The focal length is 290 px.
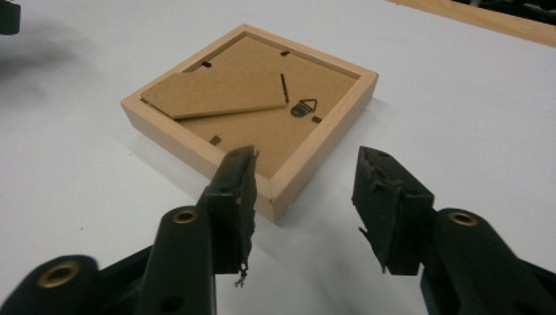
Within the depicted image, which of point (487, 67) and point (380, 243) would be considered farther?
point (487, 67)

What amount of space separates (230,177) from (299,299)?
0.281ft

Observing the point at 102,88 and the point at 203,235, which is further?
the point at 102,88

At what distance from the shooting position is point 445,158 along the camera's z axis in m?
0.186

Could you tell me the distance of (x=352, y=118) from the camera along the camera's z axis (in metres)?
0.187

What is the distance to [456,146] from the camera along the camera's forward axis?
19.2 centimetres

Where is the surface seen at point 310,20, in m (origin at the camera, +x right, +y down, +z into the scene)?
(0.034, -0.145, 0.301)

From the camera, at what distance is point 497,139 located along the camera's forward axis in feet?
0.640

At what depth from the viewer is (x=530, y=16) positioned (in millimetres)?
1513

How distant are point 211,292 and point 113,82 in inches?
9.66

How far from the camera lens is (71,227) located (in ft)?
0.523

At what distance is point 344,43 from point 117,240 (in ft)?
0.804

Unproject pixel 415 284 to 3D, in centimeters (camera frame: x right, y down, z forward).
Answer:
(6.7, 6.2, 13.9)

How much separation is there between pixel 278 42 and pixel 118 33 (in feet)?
0.601

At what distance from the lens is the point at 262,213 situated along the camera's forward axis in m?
0.158

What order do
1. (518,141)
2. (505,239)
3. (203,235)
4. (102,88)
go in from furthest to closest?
(102,88) → (518,141) → (505,239) → (203,235)

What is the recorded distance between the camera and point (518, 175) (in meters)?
0.177

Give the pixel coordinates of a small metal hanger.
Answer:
[302, 108]
